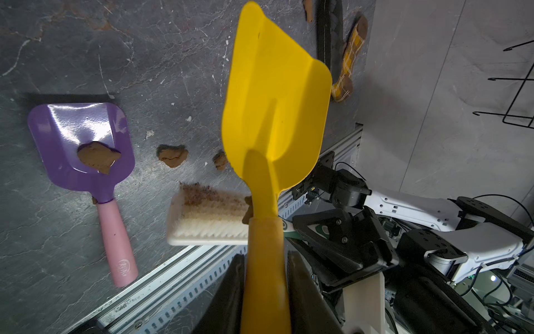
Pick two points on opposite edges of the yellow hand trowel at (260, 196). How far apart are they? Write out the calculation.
Physical size ≈ 13.2 cm
Edges: (241, 316), (287, 35)
Size in the image = √((287 - 241)² + (316 - 35)²) = 285 px
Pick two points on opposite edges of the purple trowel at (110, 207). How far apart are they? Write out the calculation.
Physical size ≈ 19.1 cm
Edges: (70, 104), (137, 275)
Size in the image = √((137 - 70)² + (275 - 104)²) = 184 px
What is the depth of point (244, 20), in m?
0.100
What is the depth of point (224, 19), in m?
0.248
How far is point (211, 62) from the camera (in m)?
0.254
